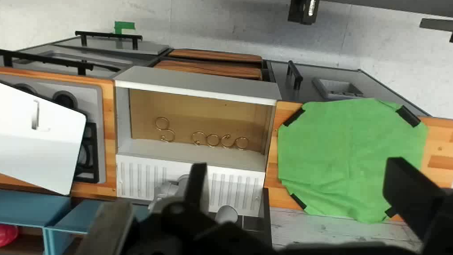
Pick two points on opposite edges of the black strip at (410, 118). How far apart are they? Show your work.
True size ≈ 4.9 cm
Edge pixels: (399, 108), (417, 124)
Size in the image = √((417 − 399)² + (124 − 108)²) = 24 px
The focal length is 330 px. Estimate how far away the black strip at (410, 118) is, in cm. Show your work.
Distance from the camera = focal length × true size ÷ size in the image = 330 × 4.9 ÷ 24 = 67.4 cm
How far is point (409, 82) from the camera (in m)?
1.189
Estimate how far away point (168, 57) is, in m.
1.002
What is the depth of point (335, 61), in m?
1.176
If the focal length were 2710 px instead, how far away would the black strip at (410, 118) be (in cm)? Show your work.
Distance from the camera = focal length × true size ÷ size in the image = 2710 × 4.9 ÷ 24 = 553.3 cm
